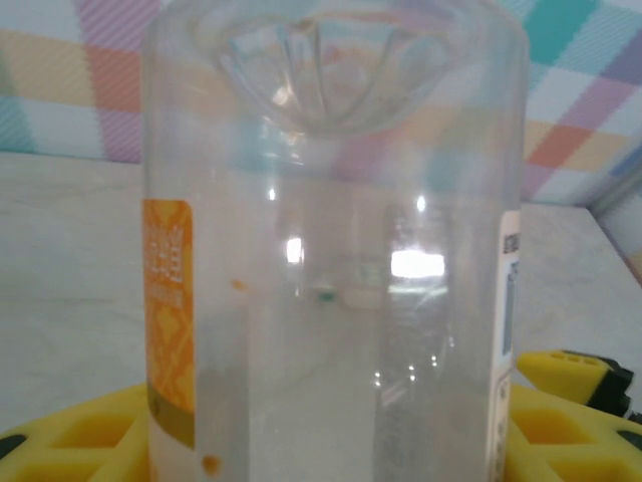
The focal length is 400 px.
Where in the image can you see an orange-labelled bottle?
(331, 250)

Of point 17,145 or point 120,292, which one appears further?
point 17,145

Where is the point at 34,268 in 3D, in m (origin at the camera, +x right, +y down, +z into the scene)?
(-0.322, 0.030, 0.447)

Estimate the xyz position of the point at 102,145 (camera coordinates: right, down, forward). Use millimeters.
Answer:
(-305, -140, 561)

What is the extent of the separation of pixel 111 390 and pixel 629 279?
0.86 metres

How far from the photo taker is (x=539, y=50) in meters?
0.54

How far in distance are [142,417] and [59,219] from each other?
518 millimetres

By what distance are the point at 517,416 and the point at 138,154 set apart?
2.022 feet

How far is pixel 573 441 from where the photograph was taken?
0.201 ft

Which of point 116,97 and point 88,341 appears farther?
point 116,97

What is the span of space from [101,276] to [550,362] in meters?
0.47

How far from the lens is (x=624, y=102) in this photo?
2.083ft

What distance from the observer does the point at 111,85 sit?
1.627ft

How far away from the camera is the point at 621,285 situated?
27.81 inches

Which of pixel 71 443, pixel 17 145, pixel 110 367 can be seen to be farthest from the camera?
pixel 17 145

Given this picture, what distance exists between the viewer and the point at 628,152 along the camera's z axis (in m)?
0.73

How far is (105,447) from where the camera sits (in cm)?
6.4

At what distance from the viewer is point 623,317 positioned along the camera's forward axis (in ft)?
2.16
